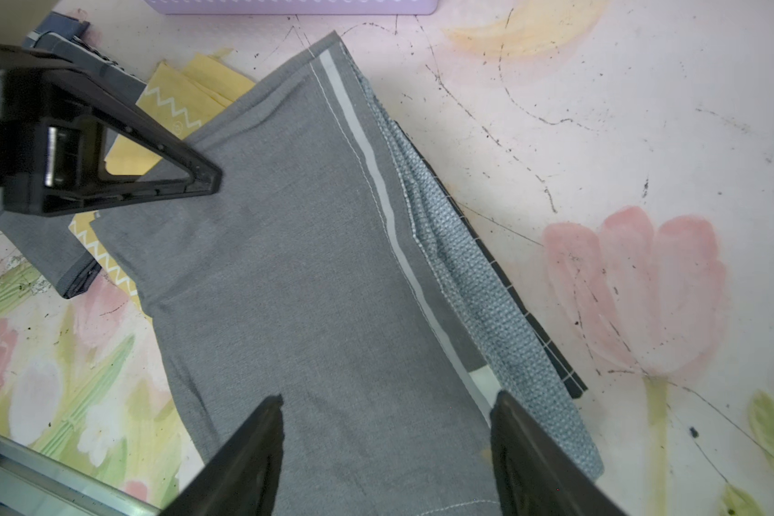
Prompt: Along the approach direction, how far is the grey cloth at [41, 236] past the fingertips? Give it in inches. Reply in plain English.
Response: 7.8in more.

Prompt: teleop check: sideways distance from claw to the grey cloth at [41, 236]? Give it in inches. Reply in plain English.
Response: Best guess: 13.0in left.

